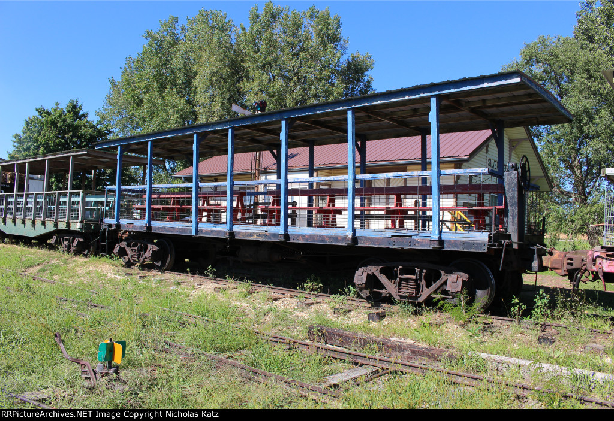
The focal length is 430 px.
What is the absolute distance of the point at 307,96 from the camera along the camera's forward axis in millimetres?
32625

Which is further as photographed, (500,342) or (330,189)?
(330,189)

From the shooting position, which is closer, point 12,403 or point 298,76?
point 12,403

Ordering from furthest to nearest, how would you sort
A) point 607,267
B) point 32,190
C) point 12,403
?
point 32,190
point 607,267
point 12,403

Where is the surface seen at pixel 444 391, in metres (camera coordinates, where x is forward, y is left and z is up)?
(3.92, -1.24, -1.63)

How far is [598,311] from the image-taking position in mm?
7141

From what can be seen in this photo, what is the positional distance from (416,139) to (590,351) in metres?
14.2

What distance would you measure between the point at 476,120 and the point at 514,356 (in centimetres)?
530

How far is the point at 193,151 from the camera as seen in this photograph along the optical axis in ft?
34.4

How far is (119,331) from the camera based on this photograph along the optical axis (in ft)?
18.5

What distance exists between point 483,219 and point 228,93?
30118 millimetres

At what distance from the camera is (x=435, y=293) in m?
7.03

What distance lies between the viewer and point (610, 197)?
750cm

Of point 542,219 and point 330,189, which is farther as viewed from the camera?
point 330,189

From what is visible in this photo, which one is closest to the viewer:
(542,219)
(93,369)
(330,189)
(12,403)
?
(12,403)

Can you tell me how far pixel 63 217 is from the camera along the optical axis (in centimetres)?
1482

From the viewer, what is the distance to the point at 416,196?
40.5 ft

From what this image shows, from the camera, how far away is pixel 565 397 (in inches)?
147

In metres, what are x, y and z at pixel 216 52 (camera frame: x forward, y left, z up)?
(35.31, 7.34, 12.82)

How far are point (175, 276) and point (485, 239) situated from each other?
761 cm

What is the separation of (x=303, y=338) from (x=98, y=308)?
11.6 ft

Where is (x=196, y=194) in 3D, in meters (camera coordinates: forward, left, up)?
(10.20, 2.59, 0.38)

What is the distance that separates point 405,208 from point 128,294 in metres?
5.34
